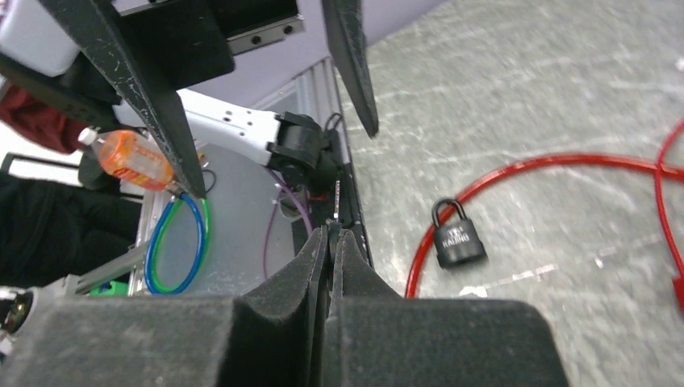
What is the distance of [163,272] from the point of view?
0.727m

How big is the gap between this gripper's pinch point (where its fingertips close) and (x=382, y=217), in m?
0.381

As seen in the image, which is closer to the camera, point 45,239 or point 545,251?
point 545,251

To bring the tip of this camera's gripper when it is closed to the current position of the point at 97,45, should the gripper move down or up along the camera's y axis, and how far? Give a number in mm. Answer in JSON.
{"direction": "up", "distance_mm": 79}

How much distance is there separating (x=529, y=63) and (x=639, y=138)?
0.181 metres

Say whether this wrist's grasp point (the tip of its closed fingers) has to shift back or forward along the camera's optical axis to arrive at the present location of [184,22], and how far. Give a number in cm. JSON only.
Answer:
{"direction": "forward", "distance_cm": 2.6}

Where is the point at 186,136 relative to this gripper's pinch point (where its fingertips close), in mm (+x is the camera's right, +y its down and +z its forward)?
(-76, -47, 28)

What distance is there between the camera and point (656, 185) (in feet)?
1.174

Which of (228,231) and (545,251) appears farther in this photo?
(228,231)

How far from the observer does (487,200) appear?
457 millimetres

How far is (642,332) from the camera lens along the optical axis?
33.1 centimetres

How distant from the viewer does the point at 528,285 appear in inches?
15.51

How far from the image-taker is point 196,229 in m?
0.728

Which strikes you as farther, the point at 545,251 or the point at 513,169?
the point at 513,169

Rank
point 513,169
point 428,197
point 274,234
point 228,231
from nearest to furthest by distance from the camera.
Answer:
point 513,169, point 428,197, point 274,234, point 228,231

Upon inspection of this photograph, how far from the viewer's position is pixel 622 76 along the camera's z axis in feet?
1.425

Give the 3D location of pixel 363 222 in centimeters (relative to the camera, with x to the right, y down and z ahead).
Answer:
(2.3, 4.8, 54.1)

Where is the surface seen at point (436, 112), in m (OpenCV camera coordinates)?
(0.140, -0.126, 0.554)

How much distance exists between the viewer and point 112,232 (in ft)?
3.944

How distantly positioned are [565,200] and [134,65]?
0.441 meters

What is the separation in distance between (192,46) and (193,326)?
7.57 inches

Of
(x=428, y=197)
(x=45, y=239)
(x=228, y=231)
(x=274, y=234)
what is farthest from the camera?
(x=45, y=239)

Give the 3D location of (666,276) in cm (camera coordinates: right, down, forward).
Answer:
(31.1, 8.3, 33.8)

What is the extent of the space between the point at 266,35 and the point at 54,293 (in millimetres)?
973

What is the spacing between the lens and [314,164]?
503 mm

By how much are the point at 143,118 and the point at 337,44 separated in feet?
0.325

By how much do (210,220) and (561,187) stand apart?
2.040ft
